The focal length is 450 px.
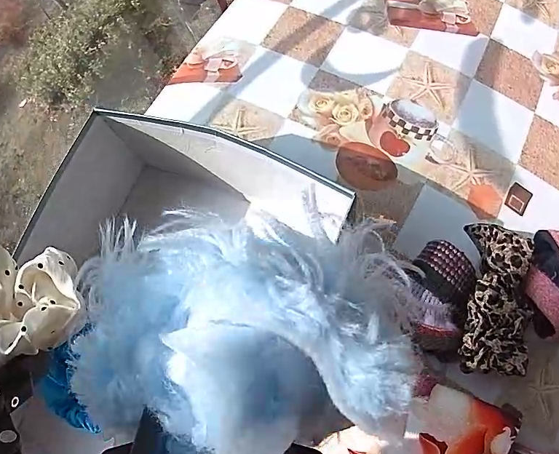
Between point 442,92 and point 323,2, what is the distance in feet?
0.514

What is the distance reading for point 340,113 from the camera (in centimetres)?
39.1

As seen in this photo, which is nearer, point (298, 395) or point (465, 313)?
point (298, 395)

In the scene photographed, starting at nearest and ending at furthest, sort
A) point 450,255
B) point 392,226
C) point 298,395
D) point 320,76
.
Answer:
point 298,395 → point 450,255 → point 392,226 → point 320,76

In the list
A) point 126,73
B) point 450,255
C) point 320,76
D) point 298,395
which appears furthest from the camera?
point 126,73

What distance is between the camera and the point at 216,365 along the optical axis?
0.320 feet

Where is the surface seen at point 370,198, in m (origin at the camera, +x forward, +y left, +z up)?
(0.362, -0.075, 0.024)

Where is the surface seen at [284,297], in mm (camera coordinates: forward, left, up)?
(106, -1, -17)

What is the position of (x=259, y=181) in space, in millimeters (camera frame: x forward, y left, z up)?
(327, 14, 33)

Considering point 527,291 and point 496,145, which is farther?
point 496,145

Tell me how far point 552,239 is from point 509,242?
42 mm

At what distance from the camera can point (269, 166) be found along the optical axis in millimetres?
295

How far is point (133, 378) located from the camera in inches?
4.03

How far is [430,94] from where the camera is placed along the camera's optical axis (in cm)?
38.5

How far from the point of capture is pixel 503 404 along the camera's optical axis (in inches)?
11.59

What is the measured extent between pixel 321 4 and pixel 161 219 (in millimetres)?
280

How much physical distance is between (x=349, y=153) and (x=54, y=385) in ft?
1.004

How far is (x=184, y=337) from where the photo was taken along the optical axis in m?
0.102

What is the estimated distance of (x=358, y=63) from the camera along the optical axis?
1.328 ft

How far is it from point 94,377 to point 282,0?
1.458ft

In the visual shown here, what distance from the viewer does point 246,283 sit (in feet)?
0.354

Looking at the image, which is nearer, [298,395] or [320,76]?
[298,395]

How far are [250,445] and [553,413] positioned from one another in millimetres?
311
